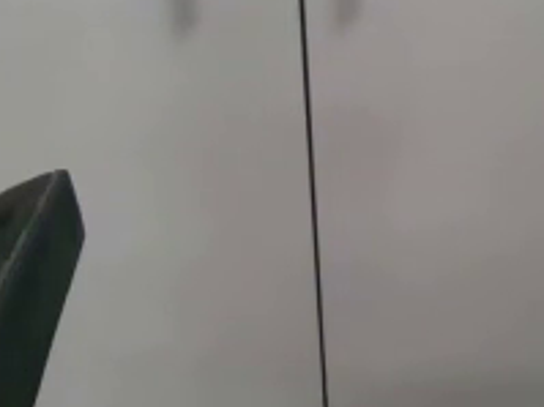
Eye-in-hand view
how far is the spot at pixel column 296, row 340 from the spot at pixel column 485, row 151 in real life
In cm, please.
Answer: 17.1 cm.
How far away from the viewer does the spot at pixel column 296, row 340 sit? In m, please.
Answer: 0.543 m.
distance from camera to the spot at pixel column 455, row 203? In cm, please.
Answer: 47.4 cm.
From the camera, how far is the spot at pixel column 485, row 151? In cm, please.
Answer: 45.3 cm.
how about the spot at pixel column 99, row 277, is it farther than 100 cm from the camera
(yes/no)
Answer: No.
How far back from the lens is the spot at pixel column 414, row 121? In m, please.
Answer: 0.440 m.
